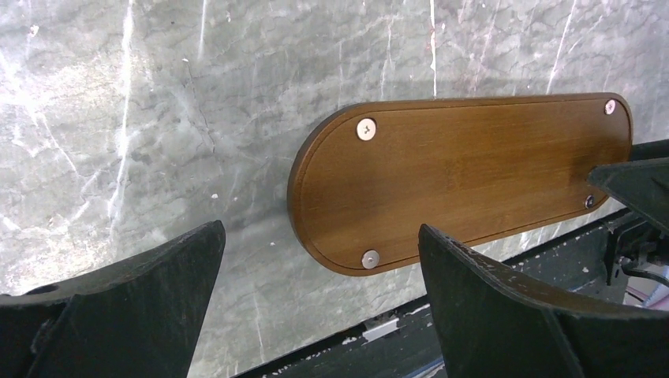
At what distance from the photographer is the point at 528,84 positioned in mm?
261

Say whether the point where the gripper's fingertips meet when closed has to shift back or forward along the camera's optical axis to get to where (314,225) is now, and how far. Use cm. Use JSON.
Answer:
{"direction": "forward", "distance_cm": 3.1}

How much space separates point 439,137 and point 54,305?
7.42 inches

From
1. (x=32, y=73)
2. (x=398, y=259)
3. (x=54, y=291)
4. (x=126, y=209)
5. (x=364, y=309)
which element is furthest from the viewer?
(x=364, y=309)

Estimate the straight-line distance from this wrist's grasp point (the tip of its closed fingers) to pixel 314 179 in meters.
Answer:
0.034

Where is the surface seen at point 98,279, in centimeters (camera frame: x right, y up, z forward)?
(-5.8, -2.2, 8.4)

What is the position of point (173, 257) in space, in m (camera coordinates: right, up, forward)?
(-0.049, -0.020, 0.104)

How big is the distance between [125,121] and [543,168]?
10.67 inches

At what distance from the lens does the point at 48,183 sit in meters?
0.149

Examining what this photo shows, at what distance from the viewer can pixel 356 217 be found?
0.190 metres

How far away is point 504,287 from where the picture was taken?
80 millimetres

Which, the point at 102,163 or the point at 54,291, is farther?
the point at 102,163

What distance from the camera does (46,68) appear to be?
139 millimetres

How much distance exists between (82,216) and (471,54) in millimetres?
247

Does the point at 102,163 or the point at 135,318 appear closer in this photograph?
the point at 135,318

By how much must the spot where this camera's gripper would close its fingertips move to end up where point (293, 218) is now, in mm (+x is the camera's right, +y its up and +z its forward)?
(-15, 3, 28)

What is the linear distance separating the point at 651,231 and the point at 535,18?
0.310m

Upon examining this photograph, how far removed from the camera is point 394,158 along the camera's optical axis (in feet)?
0.630

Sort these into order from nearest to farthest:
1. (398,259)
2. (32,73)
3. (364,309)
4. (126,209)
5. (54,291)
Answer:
(54,291) < (32,73) < (126,209) < (398,259) < (364,309)

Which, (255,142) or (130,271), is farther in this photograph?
(255,142)

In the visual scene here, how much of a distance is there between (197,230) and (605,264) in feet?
1.445

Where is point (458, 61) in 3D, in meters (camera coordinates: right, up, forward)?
(0.084, 0.087, 0.228)

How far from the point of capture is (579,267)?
1.175 feet

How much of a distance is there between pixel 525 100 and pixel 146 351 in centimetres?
24.8

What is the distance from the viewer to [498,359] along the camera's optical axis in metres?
0.077

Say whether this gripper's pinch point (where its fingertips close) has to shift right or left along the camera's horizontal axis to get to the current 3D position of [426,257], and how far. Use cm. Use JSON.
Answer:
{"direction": "right", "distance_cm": 4.3}

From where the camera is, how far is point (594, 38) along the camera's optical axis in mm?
282
